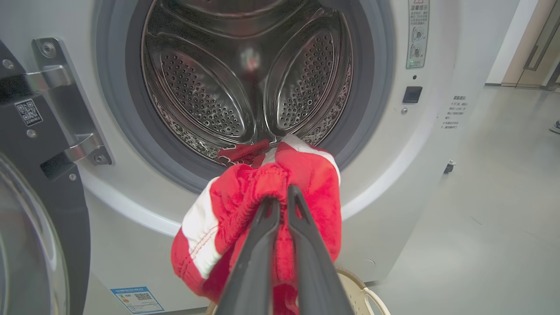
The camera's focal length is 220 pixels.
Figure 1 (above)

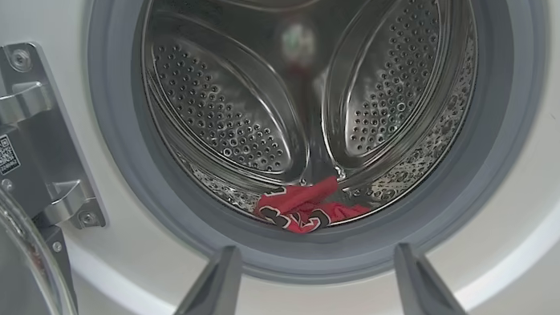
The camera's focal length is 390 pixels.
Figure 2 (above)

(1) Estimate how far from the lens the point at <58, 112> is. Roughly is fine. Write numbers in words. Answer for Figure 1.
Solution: Eighteen centimetres
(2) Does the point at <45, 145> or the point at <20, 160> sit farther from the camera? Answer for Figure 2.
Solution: The point at <45, 145>
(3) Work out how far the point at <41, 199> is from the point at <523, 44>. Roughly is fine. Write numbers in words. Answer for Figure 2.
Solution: Thirty-two centimetres
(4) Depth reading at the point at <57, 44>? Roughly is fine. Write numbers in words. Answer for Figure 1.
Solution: Seventeen centimetres
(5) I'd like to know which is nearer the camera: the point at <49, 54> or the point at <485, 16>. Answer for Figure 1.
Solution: The point at <49, 54>
